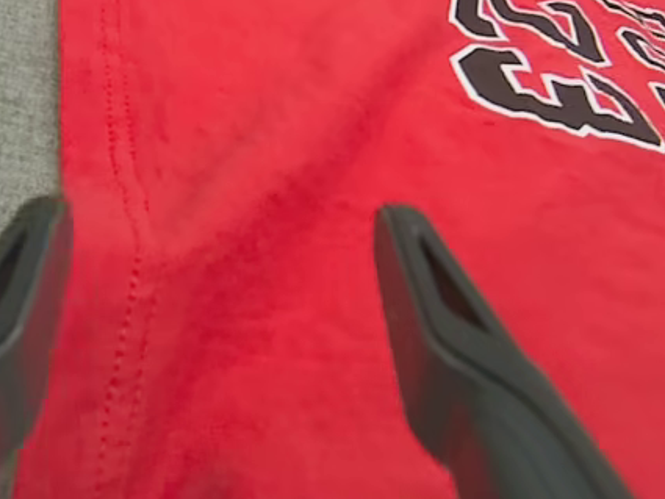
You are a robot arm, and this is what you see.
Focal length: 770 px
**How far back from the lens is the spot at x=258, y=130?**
18.0cm

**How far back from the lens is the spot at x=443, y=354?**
8.9cm

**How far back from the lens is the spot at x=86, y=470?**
11.2cm

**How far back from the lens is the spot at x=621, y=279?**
22.3cm

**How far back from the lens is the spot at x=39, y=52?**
17.5cm

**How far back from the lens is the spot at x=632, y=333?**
21.4cm

